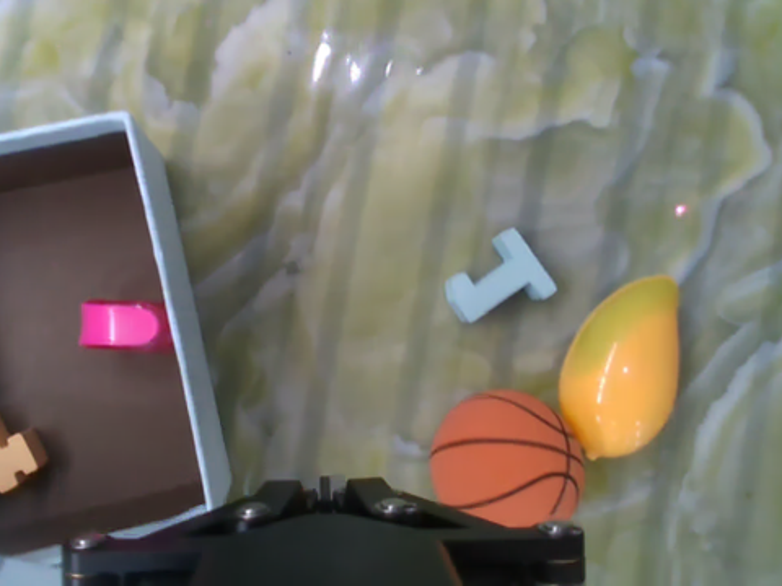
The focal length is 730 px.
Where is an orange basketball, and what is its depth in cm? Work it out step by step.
Position in the image: (507, 471)
Edges: (437, 434), (584, 483)
Span in the image = sqrt((584 - 437)**2 + (483 - 434)**2) = 155 px
True span ~ 5.7 cm
Distance = focal length * true span / span in the image = 730 * 5.7 / 155 = 26.8 cm
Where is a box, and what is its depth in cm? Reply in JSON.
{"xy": [26, 214], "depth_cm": 31.8}
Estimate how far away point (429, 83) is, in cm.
33.4
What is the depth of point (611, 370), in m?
0.301
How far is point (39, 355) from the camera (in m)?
0.316
